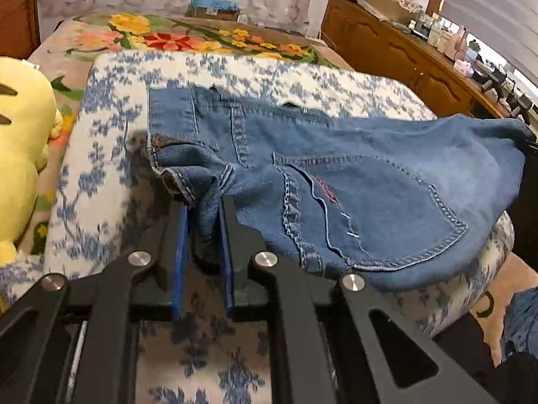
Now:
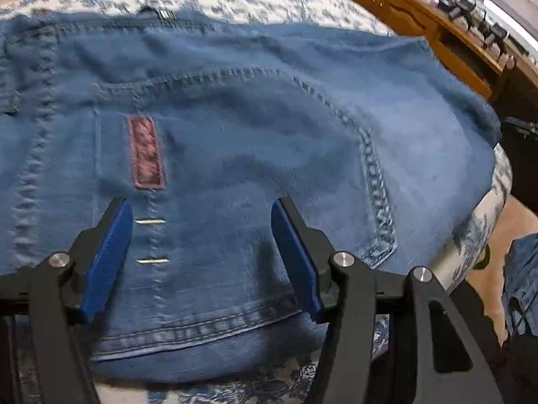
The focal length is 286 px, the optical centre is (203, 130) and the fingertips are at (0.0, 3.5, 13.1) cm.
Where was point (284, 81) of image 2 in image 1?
[381, 162]
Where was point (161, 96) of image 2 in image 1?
[313, 167]
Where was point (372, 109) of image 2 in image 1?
[433, 173]
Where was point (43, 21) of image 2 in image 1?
[233, 99]
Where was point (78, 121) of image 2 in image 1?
[268, 176]
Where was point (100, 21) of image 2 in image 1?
[270, 108]
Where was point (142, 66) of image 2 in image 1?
[298, 145]
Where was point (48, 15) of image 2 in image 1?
[233, 97]
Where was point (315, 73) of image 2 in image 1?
[394, 155]
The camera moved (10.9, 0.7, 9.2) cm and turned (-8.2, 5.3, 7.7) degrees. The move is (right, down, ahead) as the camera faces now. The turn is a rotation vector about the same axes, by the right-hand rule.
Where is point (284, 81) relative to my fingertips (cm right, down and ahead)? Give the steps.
Match in image 1: (381, 162)
Lens distortion: too large to triangulate
Estimated depth ~ 18.5 cm
Right of the camera ~ 5.5 cm
Down from the camera ~ -3.3 cm
Offset = (right, down, depth) - fingertips = (5.5, -3.3, 18.5) - (0.0, 3.5, 13.1) = (5.5, -6.8, 5.4) cm
If I closed now, would that point be between the fingertips? no
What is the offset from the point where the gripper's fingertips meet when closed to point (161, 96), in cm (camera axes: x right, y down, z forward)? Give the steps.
Match in image 1: (313, 167)
Lens distortion: too large to triangulate
Estimated depth ~ 17.4 cm
Right of the camera = (x - centre x) * depth / focal length = (161 - 203) * 17.4 / 286 = -2.6 cm
Down from the camera = (y - centre y) * depth / focal length = (96 - 130) * 17.4 / 286 = -2.1 cm
Offset = (right, down, depth) - fingertips = (-2.6, -2.1, 17.4) - (0.0, 3.5, 13.1) = (-2.6, -5.6, 4.3) cm
If I closed now, would that point be between the fingertips? no
